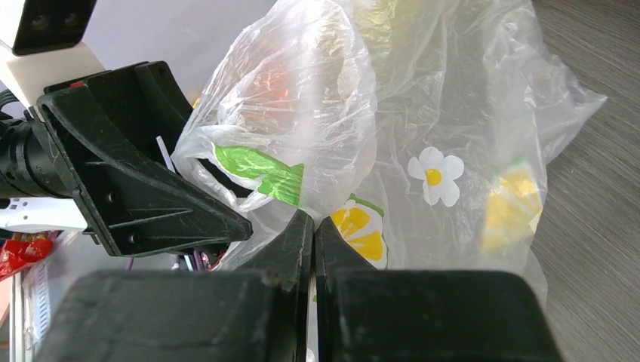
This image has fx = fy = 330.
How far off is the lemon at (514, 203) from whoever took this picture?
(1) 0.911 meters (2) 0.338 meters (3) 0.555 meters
(2) 0.338 meters
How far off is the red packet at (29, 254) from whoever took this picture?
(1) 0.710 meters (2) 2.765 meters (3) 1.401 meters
(1) 0.710 meters
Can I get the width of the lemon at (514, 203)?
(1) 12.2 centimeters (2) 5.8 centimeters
(2) 5.8 centimeters
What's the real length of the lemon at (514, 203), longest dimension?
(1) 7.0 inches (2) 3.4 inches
(2) 3.4 inches
